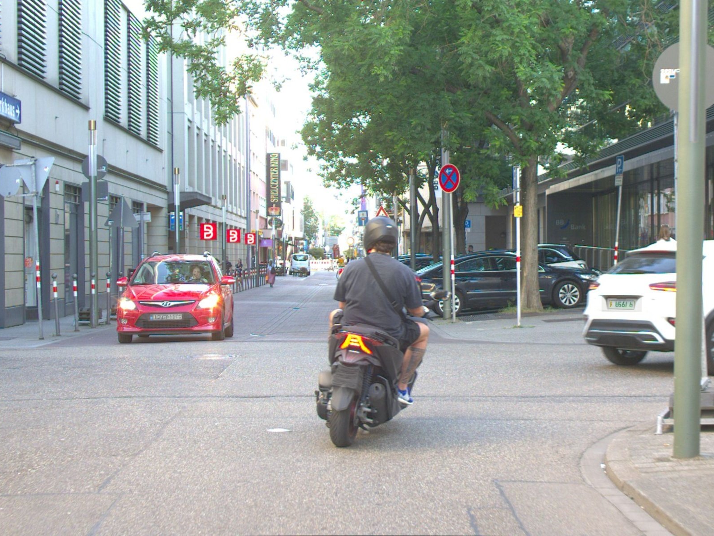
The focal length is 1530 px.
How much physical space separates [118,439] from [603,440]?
3.80m

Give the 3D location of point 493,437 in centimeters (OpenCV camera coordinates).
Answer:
(108, 133, 1208)

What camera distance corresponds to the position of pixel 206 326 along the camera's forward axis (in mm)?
24930

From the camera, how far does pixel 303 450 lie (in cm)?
1116

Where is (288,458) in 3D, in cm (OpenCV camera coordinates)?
(-48, 133, 1072)

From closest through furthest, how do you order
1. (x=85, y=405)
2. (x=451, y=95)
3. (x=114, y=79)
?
(x=85, y=405), (x=451, y=95), (x=114, y=79)

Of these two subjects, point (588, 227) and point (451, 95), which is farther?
point (588, 227)

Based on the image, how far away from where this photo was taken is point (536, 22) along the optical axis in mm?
25249

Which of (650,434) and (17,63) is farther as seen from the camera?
(17,63)

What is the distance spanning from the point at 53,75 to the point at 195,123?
108 ft

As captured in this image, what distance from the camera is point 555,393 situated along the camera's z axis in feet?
50.4

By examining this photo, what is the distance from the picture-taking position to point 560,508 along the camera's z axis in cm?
904

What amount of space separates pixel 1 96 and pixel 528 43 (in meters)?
10.5

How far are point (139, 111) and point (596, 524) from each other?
44408mm

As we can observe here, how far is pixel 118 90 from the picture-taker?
4626 cm

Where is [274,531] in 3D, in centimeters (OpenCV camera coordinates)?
(-44, 139, 814)

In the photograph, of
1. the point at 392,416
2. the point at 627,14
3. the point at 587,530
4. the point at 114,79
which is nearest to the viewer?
the point at 587,530

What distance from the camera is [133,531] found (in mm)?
8091

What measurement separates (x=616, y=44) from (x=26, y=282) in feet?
44.6

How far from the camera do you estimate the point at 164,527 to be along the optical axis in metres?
8.15

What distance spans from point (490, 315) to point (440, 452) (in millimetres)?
21649

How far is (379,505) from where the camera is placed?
891 centimetres

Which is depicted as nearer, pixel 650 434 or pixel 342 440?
pixel 342 440
